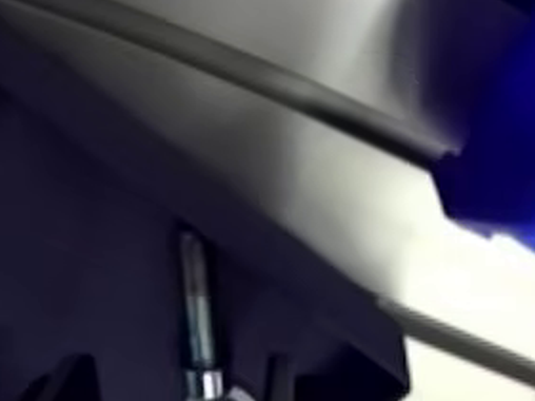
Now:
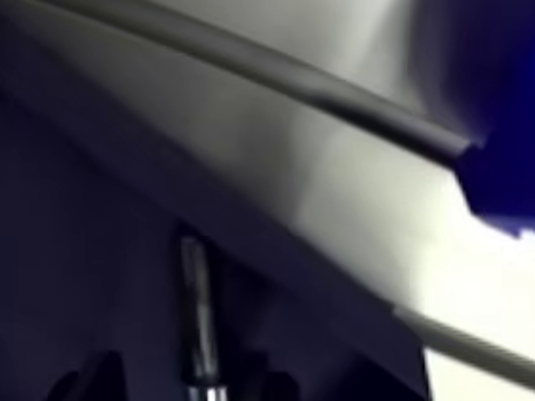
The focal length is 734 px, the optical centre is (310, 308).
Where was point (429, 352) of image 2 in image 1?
[409, 340]
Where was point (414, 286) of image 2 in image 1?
[396, 278]
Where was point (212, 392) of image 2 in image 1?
[208, 376]
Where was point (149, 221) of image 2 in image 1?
[150, 218]
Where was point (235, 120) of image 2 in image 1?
[230, 125]
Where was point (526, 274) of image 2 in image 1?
[502, 268]
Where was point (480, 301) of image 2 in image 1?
[458, 293]
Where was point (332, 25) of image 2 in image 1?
[321, 38]
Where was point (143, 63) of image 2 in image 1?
[146, 72]
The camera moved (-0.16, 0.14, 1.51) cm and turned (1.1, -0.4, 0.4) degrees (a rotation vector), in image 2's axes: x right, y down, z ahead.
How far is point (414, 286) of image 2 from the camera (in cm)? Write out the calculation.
In image 1: (396, 278)
Lens distortion: small
Corrected for the turn = (396, 278) rotated by (-1.1, 0.4, -0.4) degrees = (401, 291)
Shift in x = 401 - 414 = -13 px
Pixels from centre = 401 - 310 = 91 px
Depth = (focal length * move right - pixels from centre * move ahead) / shift = (734 * (-0.16) - 91 * 1.51) / (-13) = (-117.44 - 137.41) / (-13) = -254.85 / (-13) = 19.6 cm
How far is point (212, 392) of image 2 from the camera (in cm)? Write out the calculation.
In image 1: (208, 376)
Lens distortion: small
Corrected for the turn = (208, 376) rotated by (-1.1, 0.4, -0.4) degrees = (214, 391)
Shift in x = 214 - 212 = 2 px, too small to triangulate
Estimated depth ≈ 19.1 cm
